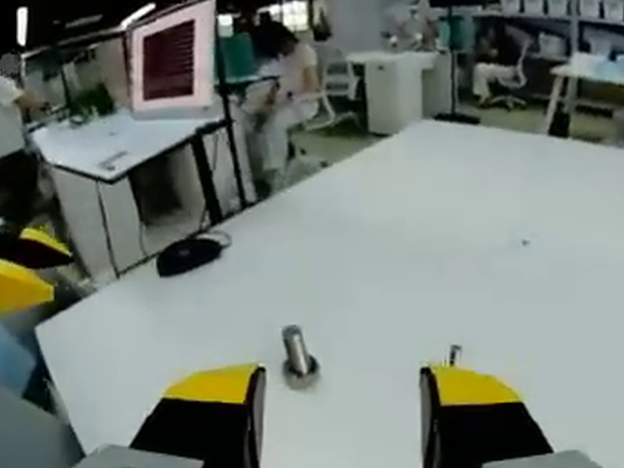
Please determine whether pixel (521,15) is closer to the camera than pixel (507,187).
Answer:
No.
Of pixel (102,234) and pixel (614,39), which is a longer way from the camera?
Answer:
pixel (614,39)
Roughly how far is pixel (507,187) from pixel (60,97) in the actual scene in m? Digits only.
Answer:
4.70
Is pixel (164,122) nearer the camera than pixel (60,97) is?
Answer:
Yes.
